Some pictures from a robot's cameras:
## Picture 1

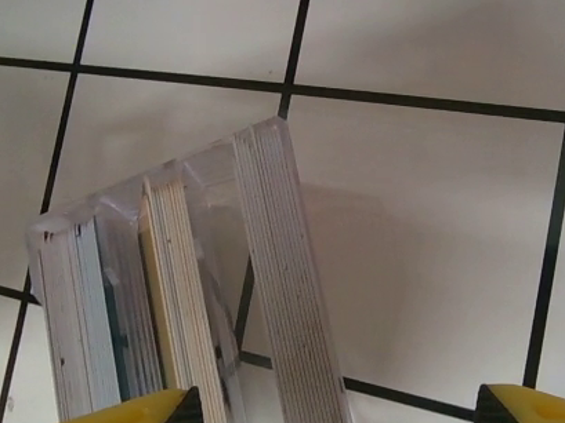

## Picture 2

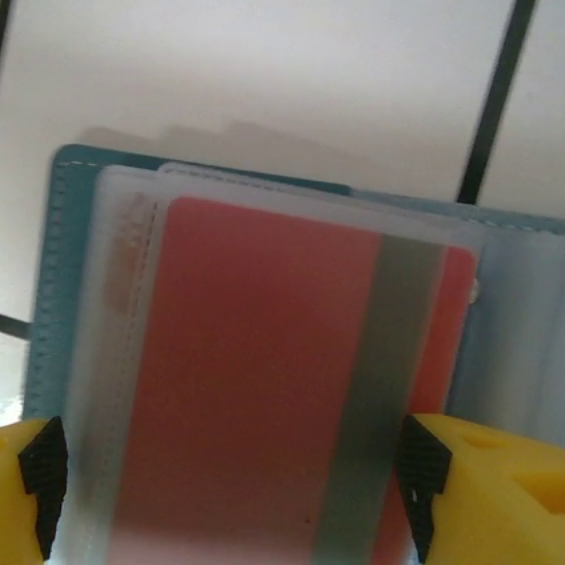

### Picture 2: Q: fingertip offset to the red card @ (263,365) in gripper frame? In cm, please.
right: 0.5 cm; up: 1.5 cm; forward: 0.4 cm

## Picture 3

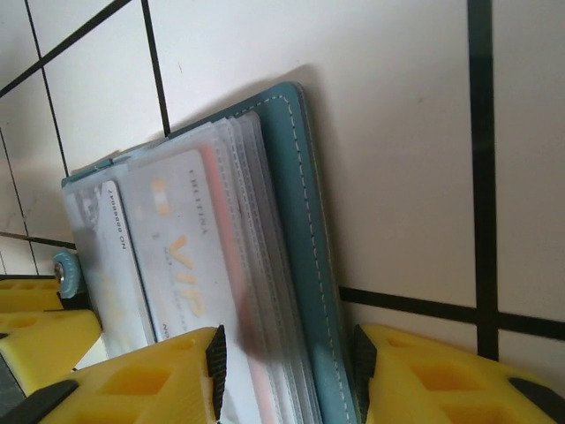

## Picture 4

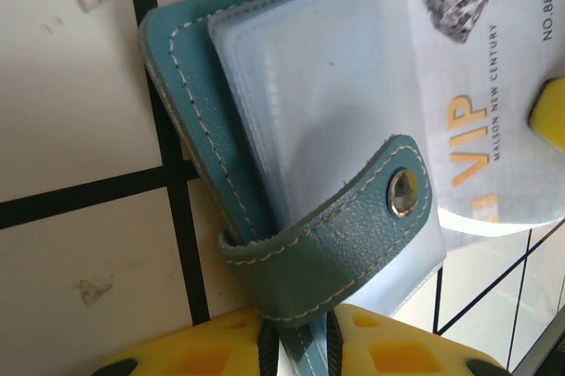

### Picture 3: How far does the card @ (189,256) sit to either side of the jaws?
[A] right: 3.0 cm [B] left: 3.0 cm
B

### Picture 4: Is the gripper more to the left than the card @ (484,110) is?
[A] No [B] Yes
B

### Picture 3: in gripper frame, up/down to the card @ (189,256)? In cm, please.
up: 1.3 cm

